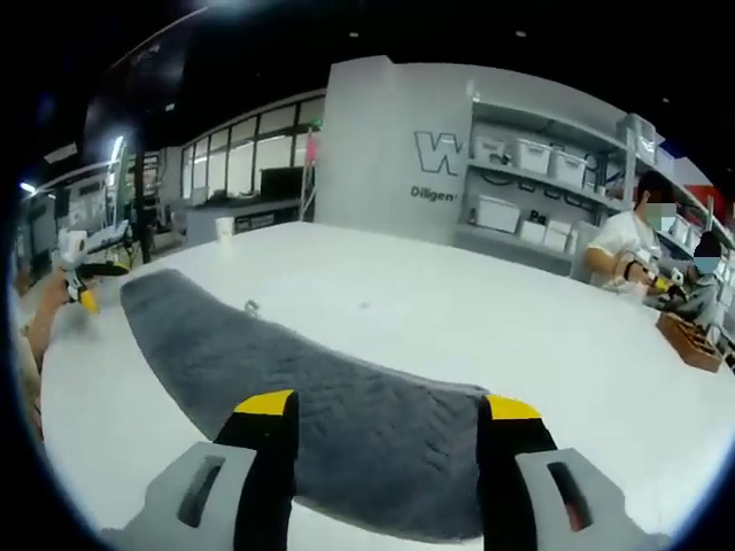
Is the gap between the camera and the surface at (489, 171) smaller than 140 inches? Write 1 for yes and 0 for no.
1
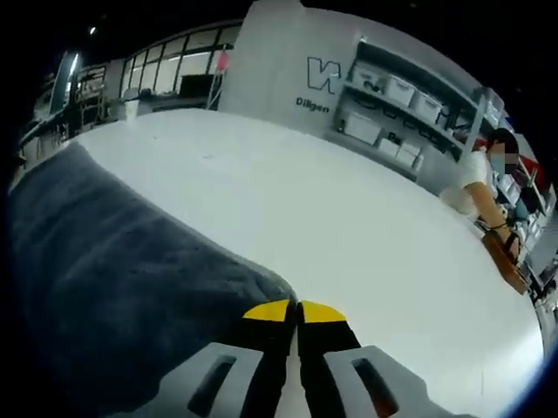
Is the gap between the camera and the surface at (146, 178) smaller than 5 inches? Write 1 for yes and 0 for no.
0
